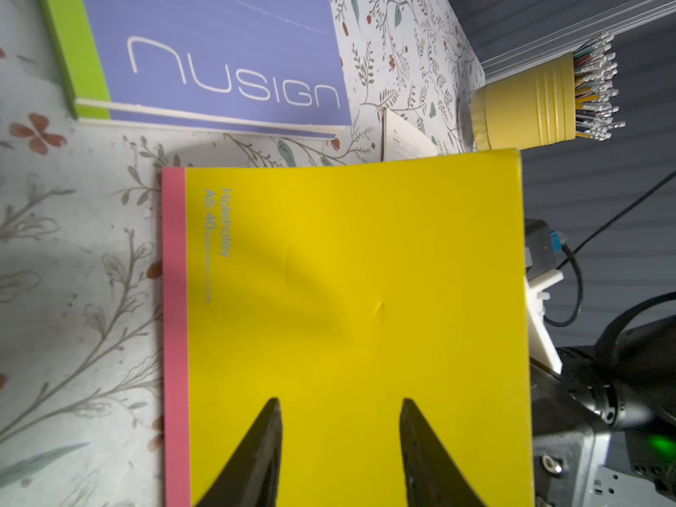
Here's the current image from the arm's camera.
nearer to lens (the spot at pixel column 10, row 430 / the spot at pixel column 200, row 99)	the spot at pixel column 10, row 430
the spot at pixel column 83, row 461 depth (from camera)	10 cm
viewer distance to the spot at pixel column 430, row 254	11 cm
the spot at pixel column 215, row 108 or the spot at pixel column 30, row 333 in front	the spot at pixel column 30, row 333
the spot at pixel column 243, row 68 depth	14 cm
